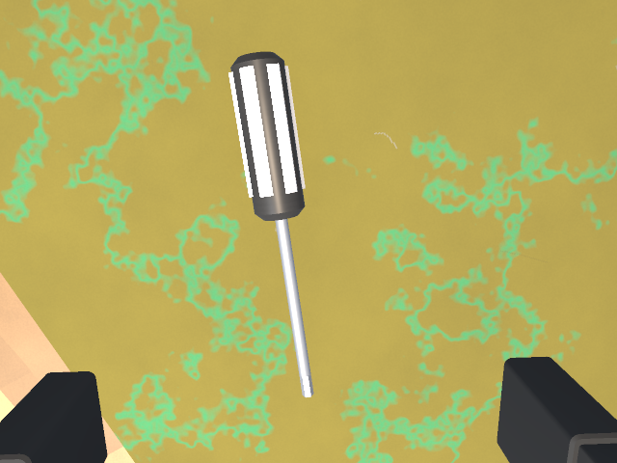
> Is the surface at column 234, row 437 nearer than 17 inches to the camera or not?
Yes.
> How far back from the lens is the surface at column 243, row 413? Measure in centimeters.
Approximately 21.0 centimeters.
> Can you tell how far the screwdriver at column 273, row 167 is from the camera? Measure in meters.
Approximately 0.169 meters.
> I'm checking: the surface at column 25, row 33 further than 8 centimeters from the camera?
Yes.
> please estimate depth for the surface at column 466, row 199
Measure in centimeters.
Approximately 19.5 centimeters.
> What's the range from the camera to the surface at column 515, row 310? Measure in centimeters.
Approximately 20.5 centimeters.
